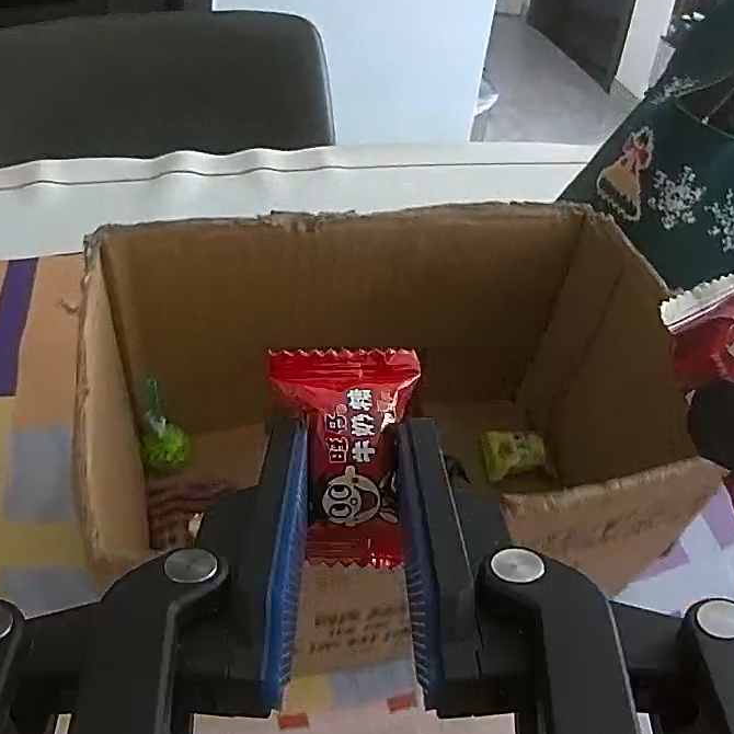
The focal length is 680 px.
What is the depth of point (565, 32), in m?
3.335
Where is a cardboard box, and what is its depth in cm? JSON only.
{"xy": [526, 310], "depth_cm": 34.9}
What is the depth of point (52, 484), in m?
0.333
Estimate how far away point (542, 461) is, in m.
0.354
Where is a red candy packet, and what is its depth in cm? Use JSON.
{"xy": [350, 394], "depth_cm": 12.5}
